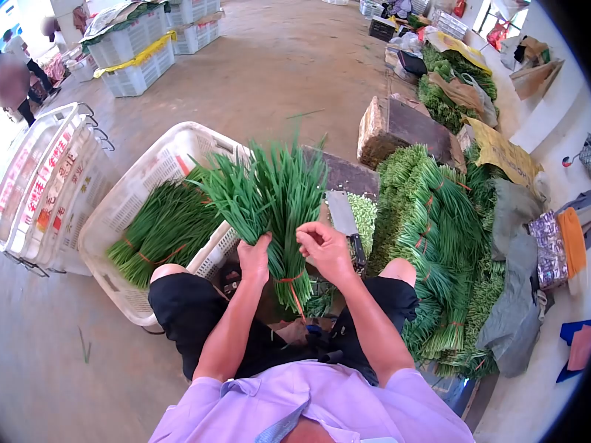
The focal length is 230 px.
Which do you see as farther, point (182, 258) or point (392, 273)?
point (182, 258)

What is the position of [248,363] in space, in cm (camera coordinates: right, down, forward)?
(-10.5, 34.4, 46.3)

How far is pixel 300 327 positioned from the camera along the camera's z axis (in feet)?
2.003

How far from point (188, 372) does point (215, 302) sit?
19.6 centimetres

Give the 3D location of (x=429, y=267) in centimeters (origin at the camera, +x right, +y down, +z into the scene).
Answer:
(54.2, 18.0, 77.9)

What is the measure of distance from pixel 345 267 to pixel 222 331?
27.7 centimetres

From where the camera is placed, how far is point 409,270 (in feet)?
1.896

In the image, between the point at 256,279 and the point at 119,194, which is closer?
the point at 256,279

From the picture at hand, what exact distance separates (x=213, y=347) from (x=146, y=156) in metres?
0.708

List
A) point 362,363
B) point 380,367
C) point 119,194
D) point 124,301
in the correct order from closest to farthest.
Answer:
point 380,367 < point 362,363 < point 124,301 < point 119,194

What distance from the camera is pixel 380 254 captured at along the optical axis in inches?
36.22

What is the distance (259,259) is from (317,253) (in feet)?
0.466

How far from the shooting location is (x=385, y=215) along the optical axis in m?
1.041

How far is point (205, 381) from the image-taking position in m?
0.330

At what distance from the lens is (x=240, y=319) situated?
0.427m

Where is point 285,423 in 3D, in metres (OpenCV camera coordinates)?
(-0.003, 0.249, 0.196)

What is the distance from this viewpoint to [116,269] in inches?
25.21

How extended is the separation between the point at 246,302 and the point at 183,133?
0.738m

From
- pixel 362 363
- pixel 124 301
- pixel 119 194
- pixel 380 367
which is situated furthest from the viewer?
pixel 119 194

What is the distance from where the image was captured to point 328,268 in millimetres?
403

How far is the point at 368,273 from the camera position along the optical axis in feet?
3.058

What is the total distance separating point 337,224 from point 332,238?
354mm

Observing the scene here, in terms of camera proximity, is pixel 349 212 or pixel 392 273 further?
pixel 349 212
